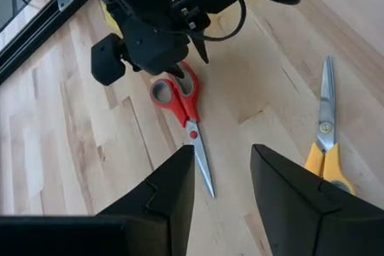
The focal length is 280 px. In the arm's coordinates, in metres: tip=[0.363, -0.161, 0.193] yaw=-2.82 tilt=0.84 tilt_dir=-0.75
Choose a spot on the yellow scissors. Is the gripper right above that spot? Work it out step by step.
Yellow scissors: pixel (324, 134)
Going straight down, the gripper lands at: (309, 190)
Offset right in the picture ~ 0.023 m
Offset up in the picture ~ 0.053 m
Picture right, in the arm's axes = (cos(yaw), sin(yaw)) = (cos(-2.82), sin(-2.82)) = (-0.949, -0.316)
Picture up, in the arm's axes = (-sin(yaw), cos(yaw)) = (0.316, -0.949)
Move = offset right * picture right + offset up * picture up = 0.023 * (-0.949, -0.316) + 0.053 * (0.316, -0.949) = (-0.005, -0.058) m
Goal = tip + move = (0.363, -0.161) + (-0.005, -0.058) = (0.358, -0.219) m
Distance to move = sqrt((-0.005)**2 + (-0.058)**2) = 0.058 m
Lined up (within 0.02 m)? 0.058 >= 0.02, so no
